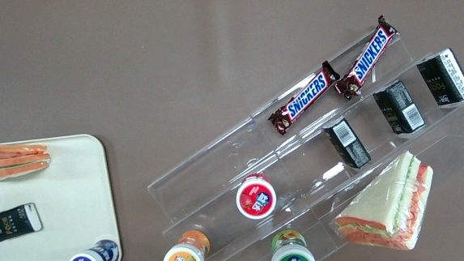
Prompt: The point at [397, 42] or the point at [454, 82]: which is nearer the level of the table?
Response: The point at [397, 42]

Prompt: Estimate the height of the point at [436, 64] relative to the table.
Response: 13.2 centimetres

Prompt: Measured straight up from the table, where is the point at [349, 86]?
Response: 4.0 centimetres

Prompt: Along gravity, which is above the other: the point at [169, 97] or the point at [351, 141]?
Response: The point at [351, 141]

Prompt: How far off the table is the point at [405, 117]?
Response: 14.1 centimetres

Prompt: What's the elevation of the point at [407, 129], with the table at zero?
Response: 13.5 centimetres

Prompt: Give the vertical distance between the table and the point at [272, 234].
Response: 14.0 centimetres

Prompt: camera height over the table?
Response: 58.7 centimetres

